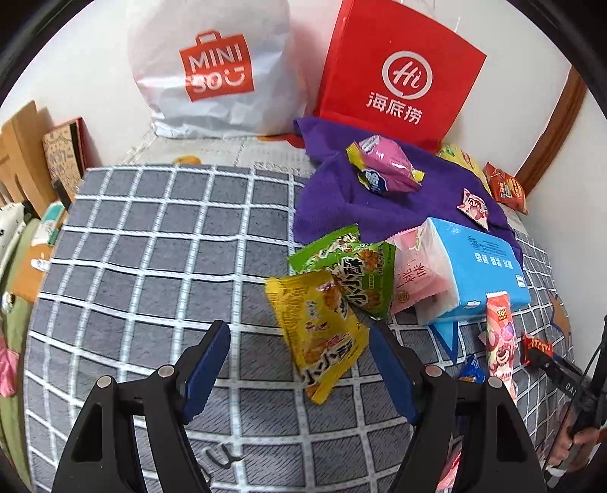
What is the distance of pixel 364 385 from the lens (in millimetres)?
148

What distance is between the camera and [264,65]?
0.675ft

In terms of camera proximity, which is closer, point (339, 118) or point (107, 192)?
point (107, 192)

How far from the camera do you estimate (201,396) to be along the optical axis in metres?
0.071

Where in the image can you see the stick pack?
(500,341)

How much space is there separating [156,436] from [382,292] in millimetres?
160

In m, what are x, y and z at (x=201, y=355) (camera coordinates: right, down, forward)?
(-0.038, 0.036, 0.080)

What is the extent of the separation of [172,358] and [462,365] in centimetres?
24.8

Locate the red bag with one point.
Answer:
[397,73]

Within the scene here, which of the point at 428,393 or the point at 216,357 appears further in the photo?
the point at 216,357

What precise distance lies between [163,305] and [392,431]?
194mm

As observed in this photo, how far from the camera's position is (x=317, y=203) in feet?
0.639

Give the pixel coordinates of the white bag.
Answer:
[212, 68]

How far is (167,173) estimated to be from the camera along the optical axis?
20.8 centimetres

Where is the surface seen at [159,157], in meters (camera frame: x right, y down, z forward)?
(-0.187, -0.142, 0.247)

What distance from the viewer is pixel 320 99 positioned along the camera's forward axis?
1.001ft

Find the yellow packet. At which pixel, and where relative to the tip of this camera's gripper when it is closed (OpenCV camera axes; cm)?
[318,334], offset (1.1, 0.5, -0.4)

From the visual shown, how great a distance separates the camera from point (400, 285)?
7.11 inches

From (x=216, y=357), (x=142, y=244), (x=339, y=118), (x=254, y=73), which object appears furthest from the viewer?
(x=339, y=118)

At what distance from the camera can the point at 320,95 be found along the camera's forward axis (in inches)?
11.96

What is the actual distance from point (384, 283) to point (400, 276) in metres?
0.033
